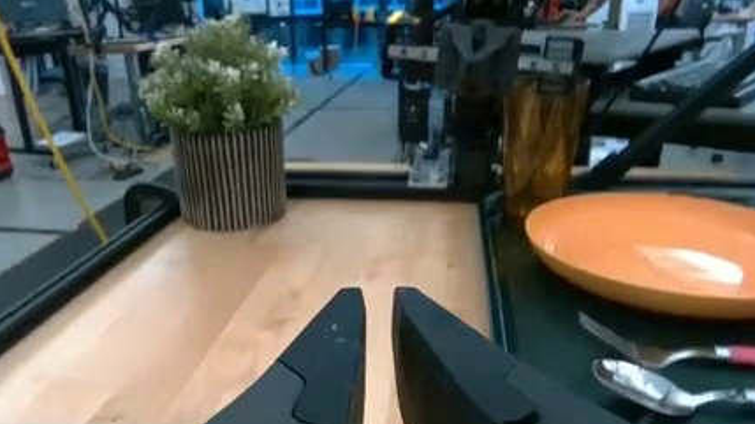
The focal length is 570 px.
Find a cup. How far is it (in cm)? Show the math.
Position in the image: (544, 102)
Edge pixels: (504, 146), (576, 146)
Apparent span = 576 − 504 = 72 px
Physical span ≈ 7.5 cm
Distance = focal length × physical span / apparent span = 570 × 7.5 / 72 = 59.4 cm
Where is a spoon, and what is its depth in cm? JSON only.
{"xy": [627, 379], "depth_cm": 34.7}
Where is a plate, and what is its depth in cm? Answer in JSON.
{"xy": [690, 255], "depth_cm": 53.6}
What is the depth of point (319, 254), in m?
0.592
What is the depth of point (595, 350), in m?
0.404
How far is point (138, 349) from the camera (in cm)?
43.9
